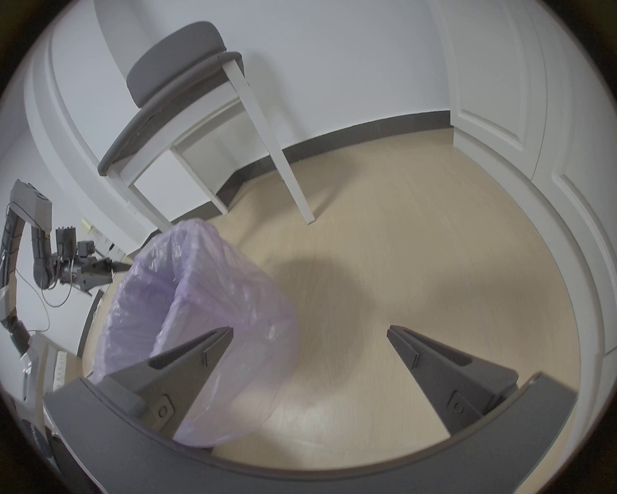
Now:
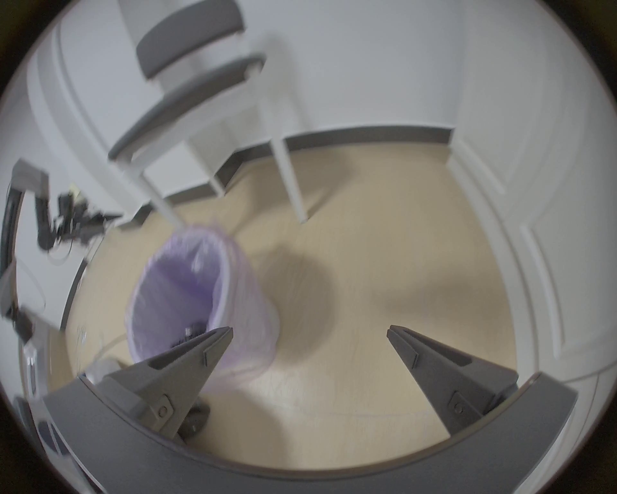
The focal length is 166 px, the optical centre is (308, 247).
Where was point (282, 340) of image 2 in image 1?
[296, 361]
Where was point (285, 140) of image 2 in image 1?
[283, 151]
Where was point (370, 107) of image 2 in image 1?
[362, 103]
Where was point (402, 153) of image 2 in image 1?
[404, 142]
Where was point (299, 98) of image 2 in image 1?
[290, 108]
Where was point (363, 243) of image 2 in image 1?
[381, 234]
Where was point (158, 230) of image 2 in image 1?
hidden
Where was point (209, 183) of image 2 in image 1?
[211, 202]
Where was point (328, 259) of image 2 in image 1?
[343, 257]
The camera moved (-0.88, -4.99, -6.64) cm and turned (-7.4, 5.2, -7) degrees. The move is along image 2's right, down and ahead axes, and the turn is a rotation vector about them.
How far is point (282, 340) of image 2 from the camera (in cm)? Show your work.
Match in image 1: (296, 361)
Lens distortion: too large to triangulate
Depth ≈ 35.1 cm
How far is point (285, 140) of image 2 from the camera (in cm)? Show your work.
Match in image 1: (283, 151)
Lens distortion: too large to triangulate
Depth ≈ 76.7 cm
